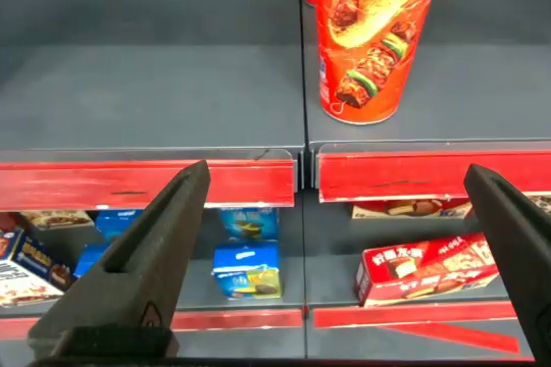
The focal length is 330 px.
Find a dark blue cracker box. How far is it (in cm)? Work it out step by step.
Position in the image: (246, 261)
Edge pixels: (212, 273), (277, 269)
Size in pixels = √((277 − 212)² + (273 − 269)²) = 65 px
Physical size ≈ 9.5 cm
Depth = focal length × physical size ÷ size in pixels = 330 × 9.5 ÷ 65 = 48.2 cm
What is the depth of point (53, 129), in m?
0.265
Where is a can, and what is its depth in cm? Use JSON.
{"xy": [368, 29], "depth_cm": 21.1}
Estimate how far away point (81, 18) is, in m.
0.368
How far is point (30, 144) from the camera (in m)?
0.255
